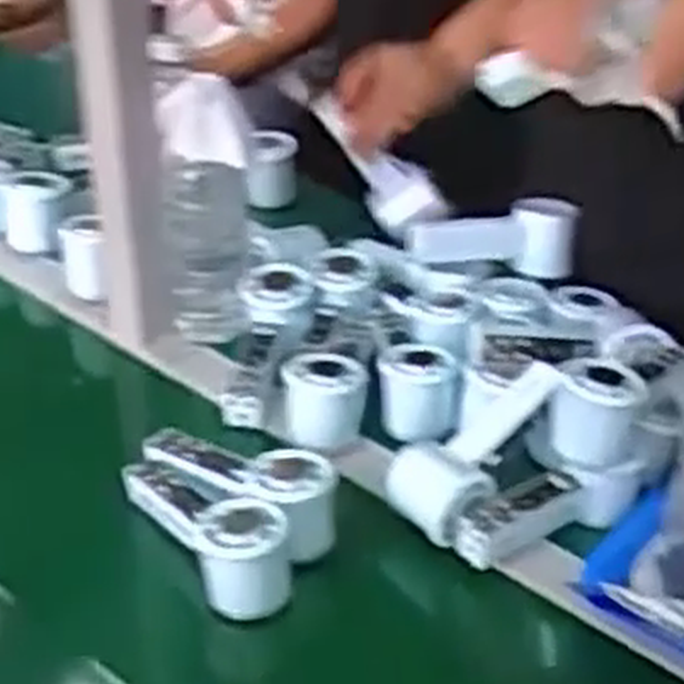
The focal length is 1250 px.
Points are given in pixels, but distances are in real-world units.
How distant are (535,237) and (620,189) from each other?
83 mm

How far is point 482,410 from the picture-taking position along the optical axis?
2.916ft

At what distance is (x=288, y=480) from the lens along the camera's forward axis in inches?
32.60

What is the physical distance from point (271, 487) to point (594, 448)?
219mm

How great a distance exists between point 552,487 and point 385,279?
10.96 inches

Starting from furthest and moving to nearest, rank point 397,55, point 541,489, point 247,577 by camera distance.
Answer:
point 397,55, point 541,489, point 247,577

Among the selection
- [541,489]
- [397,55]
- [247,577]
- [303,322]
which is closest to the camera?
[247,577]

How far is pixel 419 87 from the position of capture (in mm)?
1114

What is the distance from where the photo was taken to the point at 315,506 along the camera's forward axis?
0.813m

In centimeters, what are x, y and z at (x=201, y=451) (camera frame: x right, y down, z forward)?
(-9.6, 7.7, 88.1)

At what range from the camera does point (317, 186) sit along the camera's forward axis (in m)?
1.252

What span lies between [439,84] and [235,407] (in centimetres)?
35.6

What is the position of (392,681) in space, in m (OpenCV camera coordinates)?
(0.037, 0.252, 0.915)

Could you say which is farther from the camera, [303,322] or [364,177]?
[364,177]

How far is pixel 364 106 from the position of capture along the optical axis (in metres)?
1.124

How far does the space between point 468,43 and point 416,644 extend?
0.526 metres

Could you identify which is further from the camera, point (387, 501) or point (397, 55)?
point (397, 55)

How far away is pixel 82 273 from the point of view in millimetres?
1121

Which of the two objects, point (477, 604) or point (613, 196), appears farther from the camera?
point (613, 196)

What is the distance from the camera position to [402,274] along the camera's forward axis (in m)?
1.071

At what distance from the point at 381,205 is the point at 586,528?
440 millimetres

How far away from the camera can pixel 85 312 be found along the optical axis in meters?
1.077

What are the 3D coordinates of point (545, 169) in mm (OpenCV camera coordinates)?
(179, -151, 1099)
